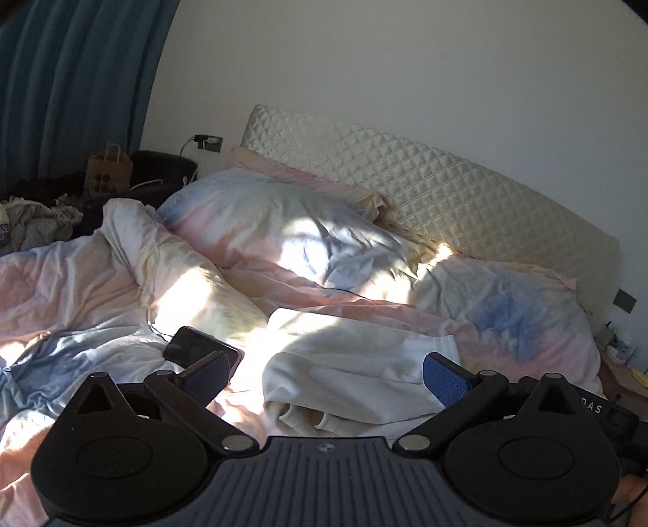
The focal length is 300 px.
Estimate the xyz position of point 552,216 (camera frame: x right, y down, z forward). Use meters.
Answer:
(0.919, -0.267, 0.955)

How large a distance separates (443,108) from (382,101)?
25.2 cm

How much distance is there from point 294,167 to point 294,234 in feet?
1.738

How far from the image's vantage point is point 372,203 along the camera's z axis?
104.4 centimetres

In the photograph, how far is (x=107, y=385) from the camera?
0.072 m

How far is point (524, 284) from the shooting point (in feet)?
2.641

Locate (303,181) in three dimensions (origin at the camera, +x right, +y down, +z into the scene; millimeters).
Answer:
(-88, -376, 1086)

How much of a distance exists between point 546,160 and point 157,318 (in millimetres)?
1406

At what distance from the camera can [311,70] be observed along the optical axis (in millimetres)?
1106

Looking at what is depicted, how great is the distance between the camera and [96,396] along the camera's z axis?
0.229 feet

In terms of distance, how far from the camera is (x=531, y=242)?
1.009 m

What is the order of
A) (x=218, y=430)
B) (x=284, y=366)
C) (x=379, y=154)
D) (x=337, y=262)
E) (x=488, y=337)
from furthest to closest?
(x=379, y=154)
(x=337, y=262)
(x=488, y=337)
(x=284, y=366)
(x=218, y=430)

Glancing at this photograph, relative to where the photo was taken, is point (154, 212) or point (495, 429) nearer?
point (495, 429)

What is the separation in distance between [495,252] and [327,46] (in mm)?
1152

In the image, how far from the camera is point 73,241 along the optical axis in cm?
58.1

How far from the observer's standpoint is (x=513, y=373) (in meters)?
0.606

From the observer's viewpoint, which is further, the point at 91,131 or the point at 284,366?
the point at 91,131

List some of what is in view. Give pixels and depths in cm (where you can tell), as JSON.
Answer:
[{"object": "dark phone", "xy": [195, 345]}, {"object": "teal curtain", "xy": [73, 73]}, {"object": "quilted cream headboard", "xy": [466, 195], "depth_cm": 104.7}, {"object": "brown paper bag", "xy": [107, 172], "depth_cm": 123.1}, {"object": "bed", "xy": [101, 292], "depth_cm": 52.2}, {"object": "folded white garment", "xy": [357, 365], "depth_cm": 47.4}]
